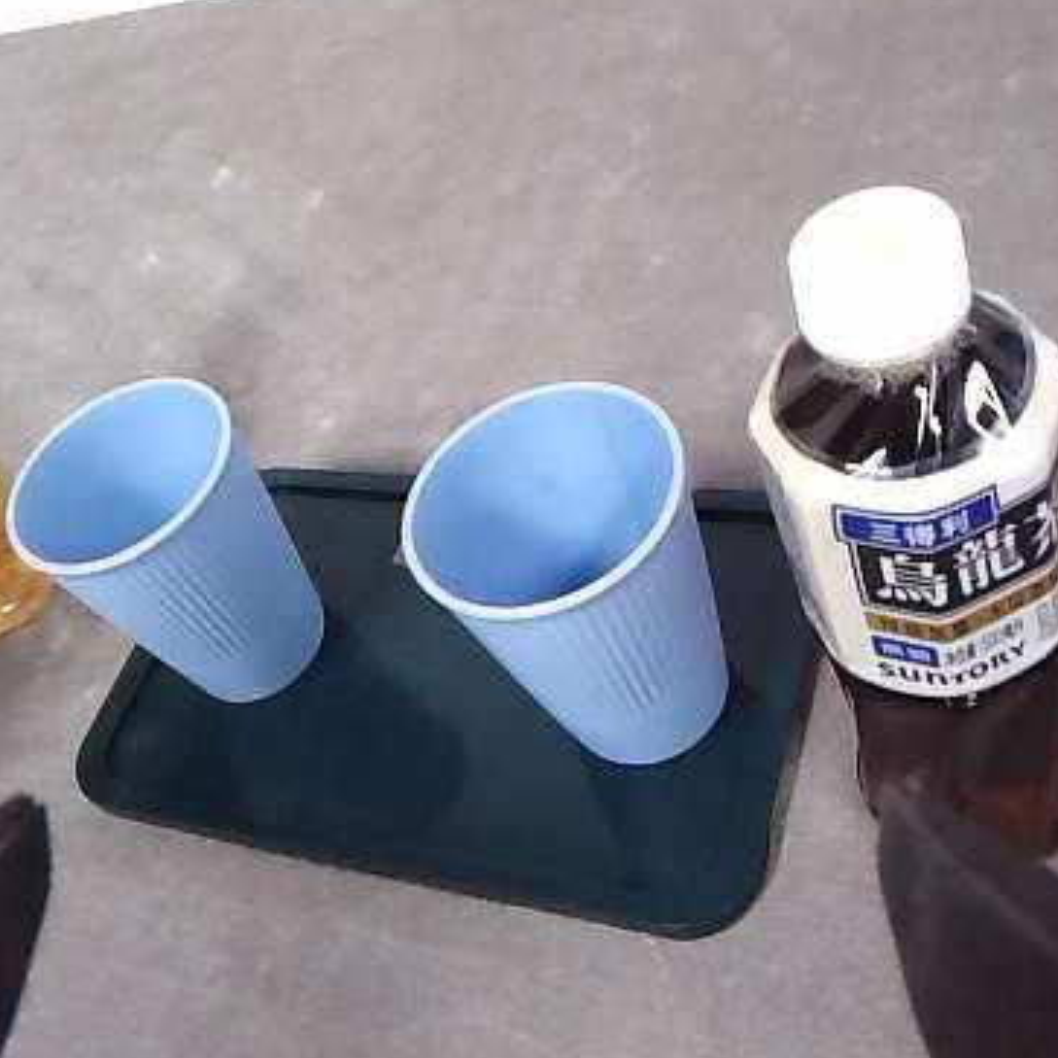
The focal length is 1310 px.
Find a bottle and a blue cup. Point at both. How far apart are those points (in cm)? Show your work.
Bottle: at (916, 432), depth ≈ 24.5 cm
Blue cup: at (138, 505), depth ≈ 47.6 cm
Offset across the image ≈ 20.3 cm
Depth offset = 47.6 − 24.5 = 23.1 cm
Total distance = √(offset across the image² + depth offset²) = √(20.3² + 23.1²) = 30.8 cm
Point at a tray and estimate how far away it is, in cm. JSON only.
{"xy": [403, 762], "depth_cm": 45.1}
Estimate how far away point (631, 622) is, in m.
0.351
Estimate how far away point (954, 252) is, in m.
0.232
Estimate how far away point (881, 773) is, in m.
0.346
